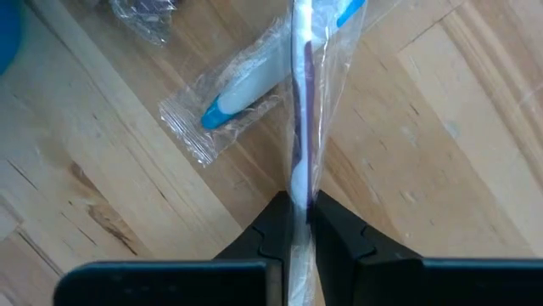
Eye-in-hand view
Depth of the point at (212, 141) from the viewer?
10.9 centimeters.
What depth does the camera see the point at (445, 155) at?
9.7 centimeters, roughly.
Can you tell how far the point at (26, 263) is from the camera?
13.5 centimeters from the camera.
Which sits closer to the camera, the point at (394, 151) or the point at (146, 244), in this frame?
I'd say the point at (394, 151).
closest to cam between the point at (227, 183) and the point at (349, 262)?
The point at (349, 262), I think.
